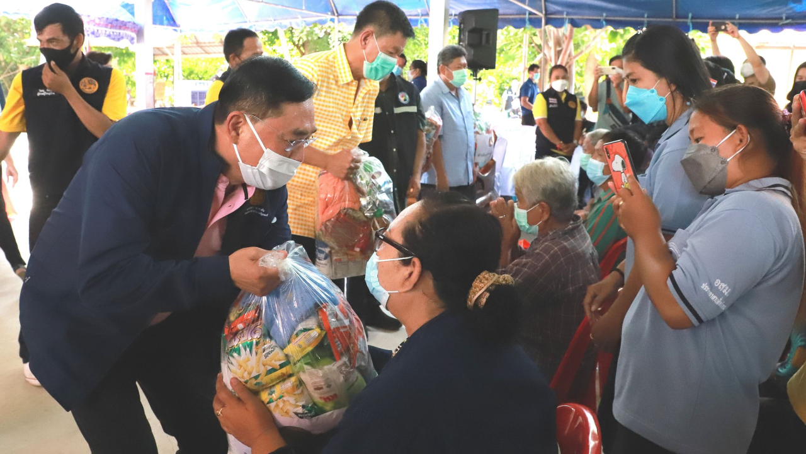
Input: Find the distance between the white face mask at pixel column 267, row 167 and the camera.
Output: 1.80 m
